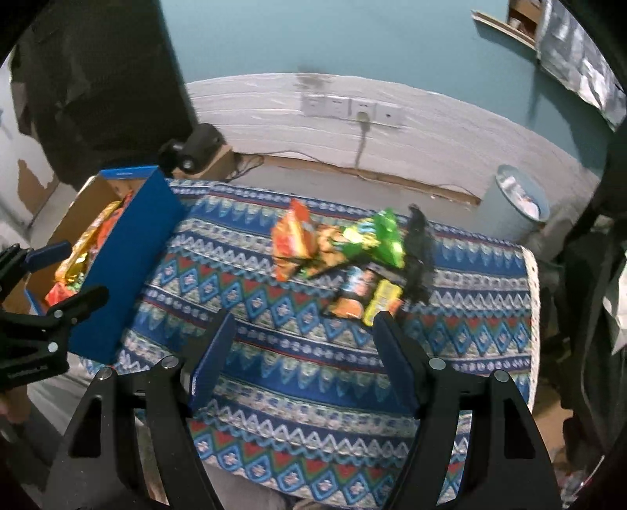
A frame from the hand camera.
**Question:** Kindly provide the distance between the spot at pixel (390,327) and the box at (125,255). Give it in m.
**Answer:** 0.346

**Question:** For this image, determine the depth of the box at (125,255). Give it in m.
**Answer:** 0.279

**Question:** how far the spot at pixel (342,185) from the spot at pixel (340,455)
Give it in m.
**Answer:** 0.866

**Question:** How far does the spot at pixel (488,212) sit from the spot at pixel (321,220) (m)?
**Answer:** 0.635

